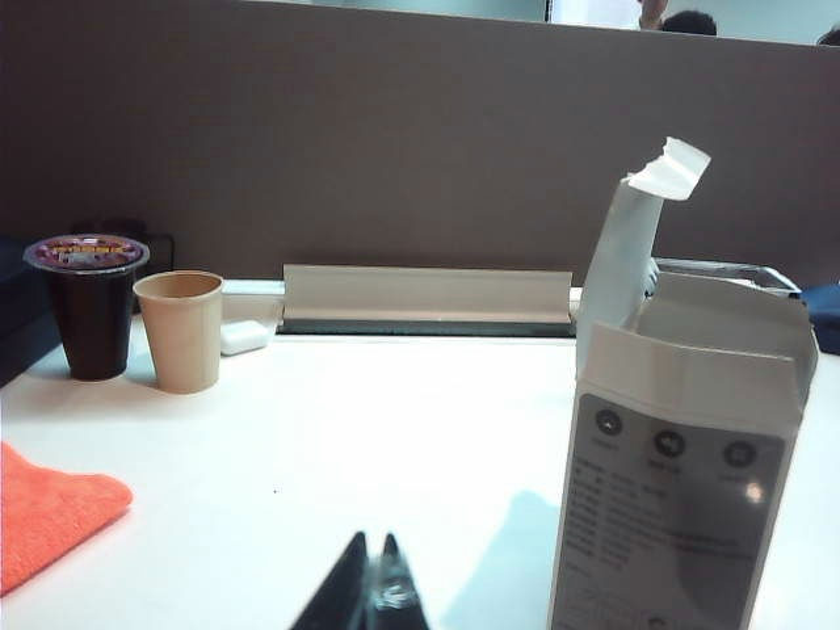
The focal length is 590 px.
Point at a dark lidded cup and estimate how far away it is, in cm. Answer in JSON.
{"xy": [93, 303], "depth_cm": 50.9}
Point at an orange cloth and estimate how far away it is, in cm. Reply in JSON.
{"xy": [51, 513], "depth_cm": 35.9}
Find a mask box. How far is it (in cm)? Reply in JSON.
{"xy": [681, 446], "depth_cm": 22.5}
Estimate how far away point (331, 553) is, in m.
0.367
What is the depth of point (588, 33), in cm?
69.6
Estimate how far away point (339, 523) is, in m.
0.391
